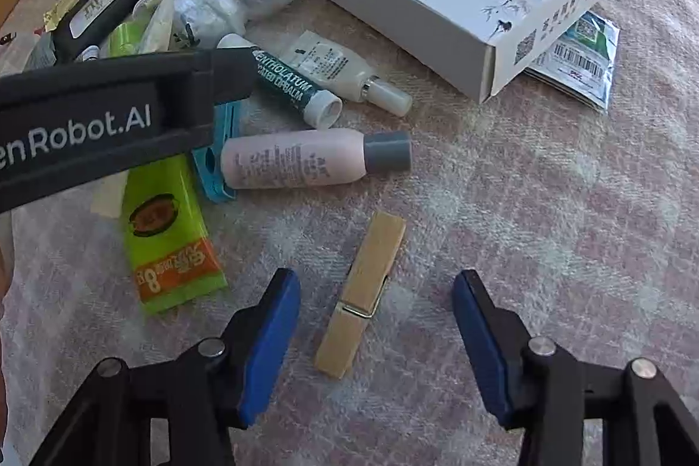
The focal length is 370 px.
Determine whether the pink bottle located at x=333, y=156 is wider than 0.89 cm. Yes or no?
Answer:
Yes
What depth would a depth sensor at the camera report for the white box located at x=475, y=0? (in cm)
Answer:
10.7
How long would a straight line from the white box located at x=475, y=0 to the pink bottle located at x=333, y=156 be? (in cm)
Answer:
7.2
